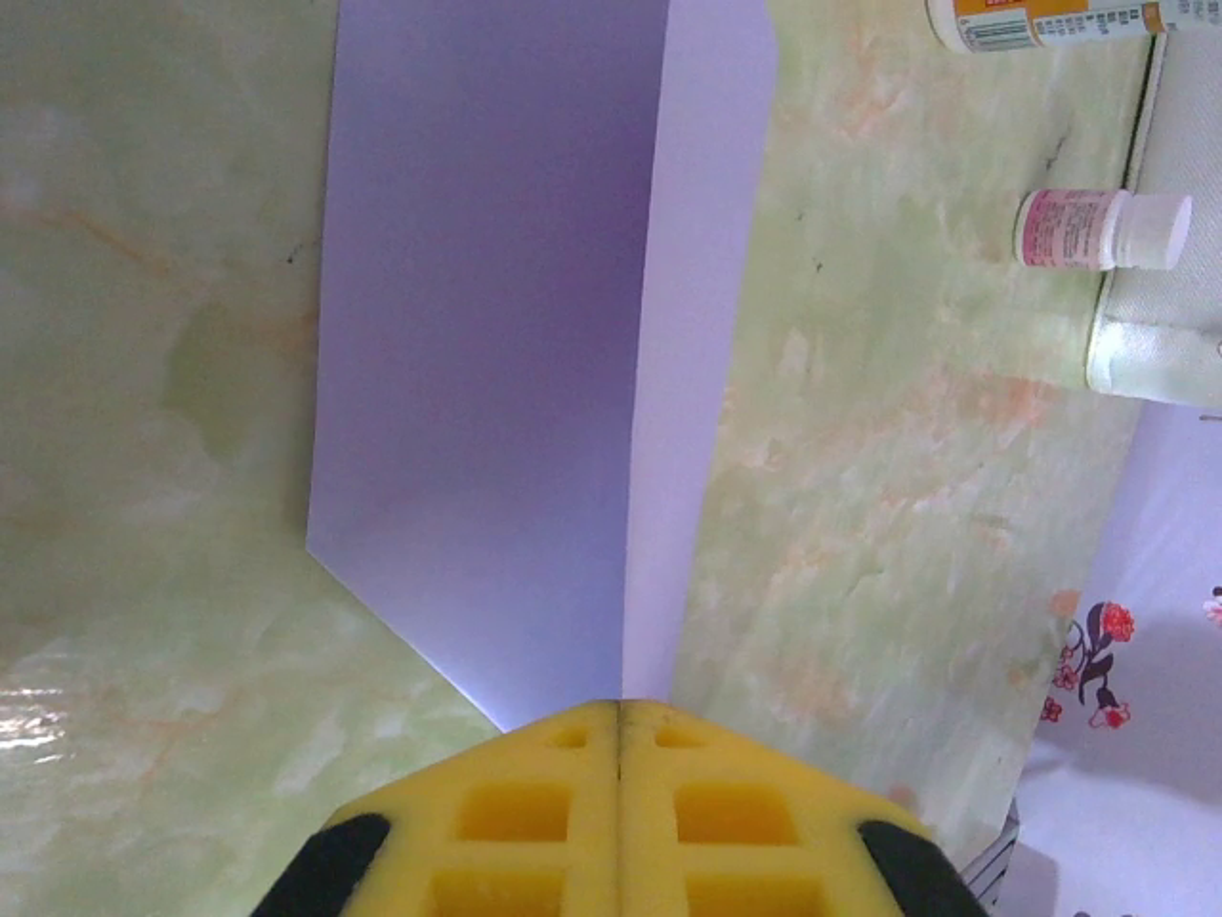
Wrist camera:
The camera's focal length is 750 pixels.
Q1. Can I get the width of the bottle at column 1096, row 230? [millimeters] A rough figure will do.
A1. 28 millimeters

Q2. The bottle at column 1096, row 230 is how far from the camera? [millimeters] A rough figure will do.
A2. 269 millimeters

